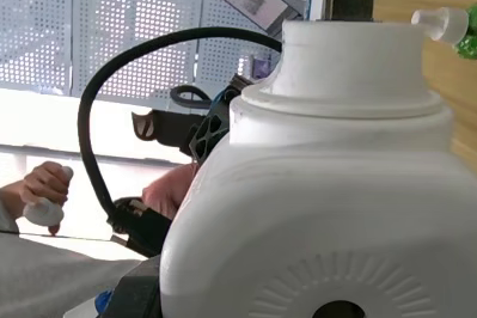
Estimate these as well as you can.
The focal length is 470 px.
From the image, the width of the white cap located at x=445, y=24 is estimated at 0.026 metres.
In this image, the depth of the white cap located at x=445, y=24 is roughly 0.374 metres.
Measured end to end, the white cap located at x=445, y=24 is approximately 0.045 metres.
